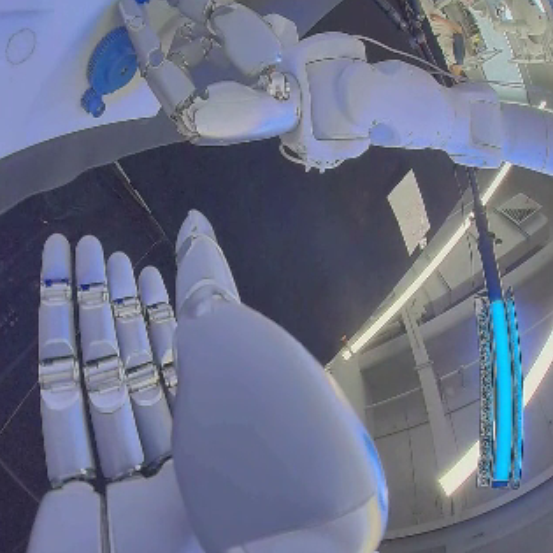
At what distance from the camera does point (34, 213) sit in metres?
0.487

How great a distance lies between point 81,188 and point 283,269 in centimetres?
87.2

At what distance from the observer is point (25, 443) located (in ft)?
1.043

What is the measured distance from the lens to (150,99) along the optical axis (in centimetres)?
27.9

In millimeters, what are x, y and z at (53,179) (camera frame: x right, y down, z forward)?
(-263, -108, 198)

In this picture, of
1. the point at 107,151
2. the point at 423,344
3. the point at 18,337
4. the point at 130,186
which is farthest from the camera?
the point at 423,344

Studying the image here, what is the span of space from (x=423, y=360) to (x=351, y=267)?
1917 mm

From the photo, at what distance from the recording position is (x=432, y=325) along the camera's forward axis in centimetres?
259.7

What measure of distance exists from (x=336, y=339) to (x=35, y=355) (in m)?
1.236

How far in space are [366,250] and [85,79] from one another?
115.8 centimetres

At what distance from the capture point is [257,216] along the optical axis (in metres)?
0.966

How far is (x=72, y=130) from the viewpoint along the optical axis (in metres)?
0.180

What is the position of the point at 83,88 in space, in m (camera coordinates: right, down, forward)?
(-0.175, -0.157, 0.155)

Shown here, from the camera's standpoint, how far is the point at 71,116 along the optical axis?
0.538 ft

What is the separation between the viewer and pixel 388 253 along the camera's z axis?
1169 mm

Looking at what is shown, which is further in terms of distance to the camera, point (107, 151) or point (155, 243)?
point (155, 243)

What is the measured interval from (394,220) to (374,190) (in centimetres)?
16.3

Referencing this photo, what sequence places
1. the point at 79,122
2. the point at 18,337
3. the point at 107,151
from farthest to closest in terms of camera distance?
the point at 18,337 > the point at 107,151 > the point at 79,122

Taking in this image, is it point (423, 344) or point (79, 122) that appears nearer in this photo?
point (79, 122)

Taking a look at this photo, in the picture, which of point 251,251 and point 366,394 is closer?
point 251,251

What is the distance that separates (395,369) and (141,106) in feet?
10.639

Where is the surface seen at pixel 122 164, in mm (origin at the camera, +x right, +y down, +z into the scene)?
(-621, -400, 816)

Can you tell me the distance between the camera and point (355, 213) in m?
1.093
